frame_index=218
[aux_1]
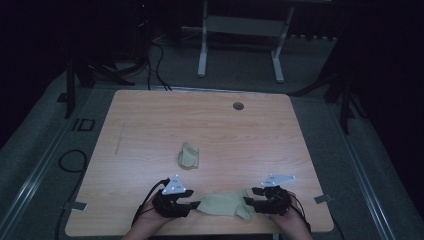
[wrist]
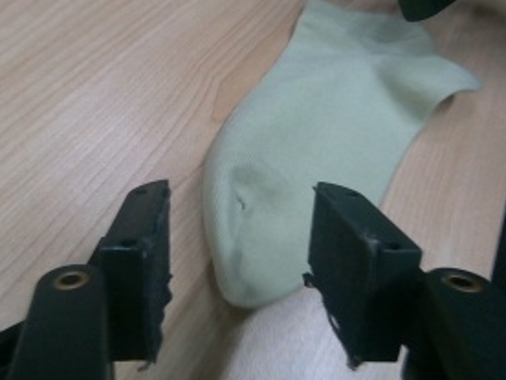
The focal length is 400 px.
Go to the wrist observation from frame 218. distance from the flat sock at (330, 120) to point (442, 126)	0.07 metres
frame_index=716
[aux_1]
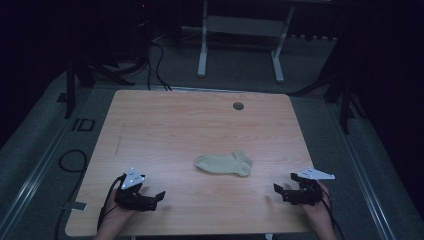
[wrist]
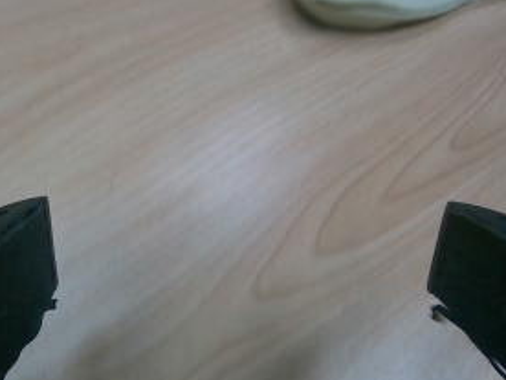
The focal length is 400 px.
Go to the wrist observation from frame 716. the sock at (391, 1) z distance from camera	0.24 metres
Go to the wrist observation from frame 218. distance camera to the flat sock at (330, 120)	0.18 metres
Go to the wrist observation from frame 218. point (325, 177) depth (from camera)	0.17 metres
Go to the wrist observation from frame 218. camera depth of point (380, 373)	0.13 metres
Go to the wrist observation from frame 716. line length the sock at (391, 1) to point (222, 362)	0.21 metres
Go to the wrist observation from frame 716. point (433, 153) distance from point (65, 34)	0.18 metres
